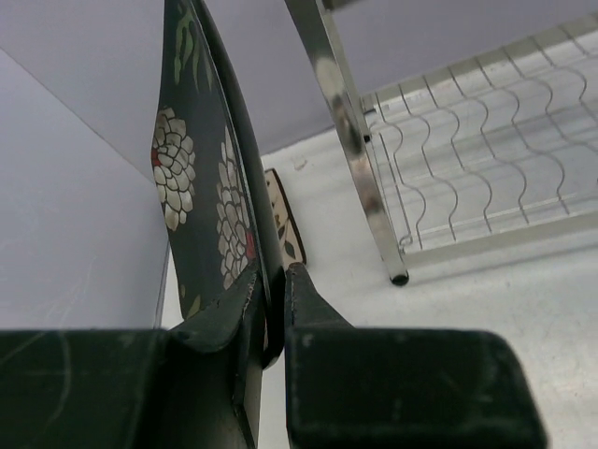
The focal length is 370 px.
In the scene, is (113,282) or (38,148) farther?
(113,282)

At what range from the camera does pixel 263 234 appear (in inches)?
5.18

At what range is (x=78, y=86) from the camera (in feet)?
1.849

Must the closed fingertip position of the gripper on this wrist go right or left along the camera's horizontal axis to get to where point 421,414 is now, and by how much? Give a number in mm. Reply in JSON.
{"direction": "right", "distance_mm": 16}

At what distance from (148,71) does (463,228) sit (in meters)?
0.511

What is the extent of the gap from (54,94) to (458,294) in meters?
0.651

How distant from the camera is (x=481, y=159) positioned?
50.7cm

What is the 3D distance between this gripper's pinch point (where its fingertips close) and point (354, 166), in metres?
0.209

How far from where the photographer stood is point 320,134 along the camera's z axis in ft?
2.179

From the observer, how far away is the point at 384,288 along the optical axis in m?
0.470

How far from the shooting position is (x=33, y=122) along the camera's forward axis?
51.9 cm

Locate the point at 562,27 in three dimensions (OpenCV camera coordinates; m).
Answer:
(0.372, -0.276, 0.501)

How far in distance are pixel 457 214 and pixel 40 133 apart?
59.6 cm

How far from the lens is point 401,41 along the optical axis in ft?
1.832

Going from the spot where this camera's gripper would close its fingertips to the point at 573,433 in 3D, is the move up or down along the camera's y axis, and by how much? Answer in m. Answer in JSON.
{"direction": "down", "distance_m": 0.169}

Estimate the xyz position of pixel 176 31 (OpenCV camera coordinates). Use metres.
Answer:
(-0.058, -0.099, 0.183)

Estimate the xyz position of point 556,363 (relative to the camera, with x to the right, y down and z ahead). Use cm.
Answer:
(26.2, 13.4, 35.9)

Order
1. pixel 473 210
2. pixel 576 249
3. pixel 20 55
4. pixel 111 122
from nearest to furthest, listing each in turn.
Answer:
1. pixel 576 249
2. pixel 473 210
3. pixel 20 55
4. pixel 111 122

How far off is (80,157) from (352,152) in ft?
1.553

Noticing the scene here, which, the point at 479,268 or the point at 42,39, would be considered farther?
the point at 42,39

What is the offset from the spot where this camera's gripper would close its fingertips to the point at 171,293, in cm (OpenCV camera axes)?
(-19.5, 9.2, 46.0)

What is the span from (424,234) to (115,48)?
50.9cm

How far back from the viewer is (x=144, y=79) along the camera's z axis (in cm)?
56.8

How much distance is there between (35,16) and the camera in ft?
1.576

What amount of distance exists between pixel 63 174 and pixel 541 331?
65.1 centimetres

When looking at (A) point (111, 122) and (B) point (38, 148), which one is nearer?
(B) point (38, 148)

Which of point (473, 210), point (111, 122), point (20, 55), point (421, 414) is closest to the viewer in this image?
point (421, 414)
